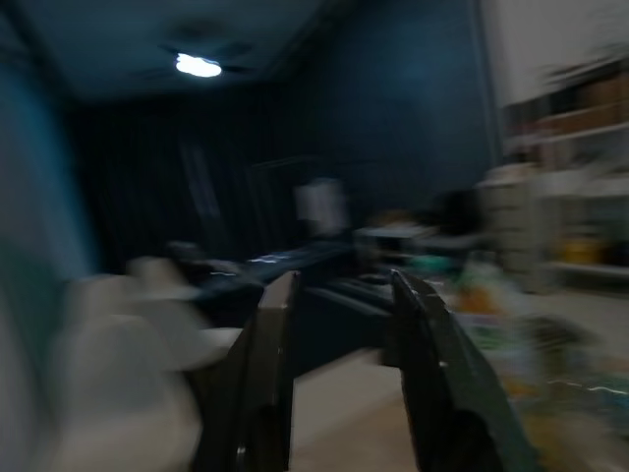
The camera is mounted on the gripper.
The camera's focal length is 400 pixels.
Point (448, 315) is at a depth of 8.3 cm.
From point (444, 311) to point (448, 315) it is 0.1 cm.
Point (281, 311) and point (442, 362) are 3.3 cm apart.
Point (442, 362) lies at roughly 7.5 cm from the camera.
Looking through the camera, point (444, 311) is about 8.3 cm away.
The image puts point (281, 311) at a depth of 8.3 cm.
